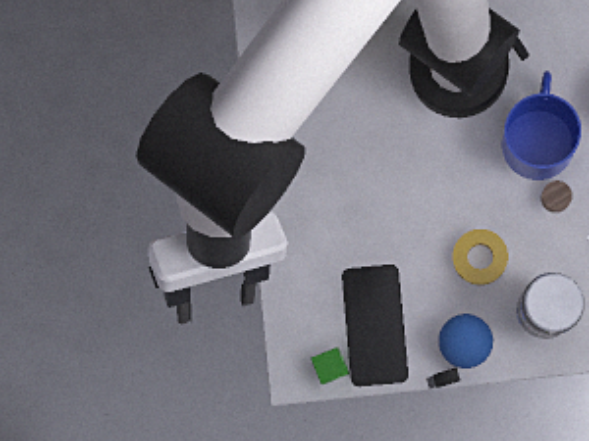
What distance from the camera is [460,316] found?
1.430 meters

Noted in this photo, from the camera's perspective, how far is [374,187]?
59.64 inches

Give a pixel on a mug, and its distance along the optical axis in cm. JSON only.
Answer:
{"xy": [540, 134], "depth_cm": 149.2}

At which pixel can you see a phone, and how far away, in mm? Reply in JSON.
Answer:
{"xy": [375, 326], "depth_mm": 1481}

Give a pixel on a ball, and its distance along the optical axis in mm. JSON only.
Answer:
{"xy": [466, 342], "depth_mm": 1406}

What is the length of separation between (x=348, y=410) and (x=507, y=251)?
0.994 metres

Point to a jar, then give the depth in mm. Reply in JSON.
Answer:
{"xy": [550, 306], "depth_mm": 1322}

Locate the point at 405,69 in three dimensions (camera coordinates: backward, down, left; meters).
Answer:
(-1.531, -0.193, -0.142)

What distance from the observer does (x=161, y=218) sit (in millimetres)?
2490

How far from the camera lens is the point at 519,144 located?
149.4cm

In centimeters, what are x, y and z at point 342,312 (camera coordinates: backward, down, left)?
(-149.8, 11.6, -6.1)

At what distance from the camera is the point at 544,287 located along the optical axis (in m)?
1.326

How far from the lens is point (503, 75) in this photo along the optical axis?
147.7cm

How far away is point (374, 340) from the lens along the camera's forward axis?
58.24 inches

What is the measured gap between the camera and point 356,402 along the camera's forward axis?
7.815 ft
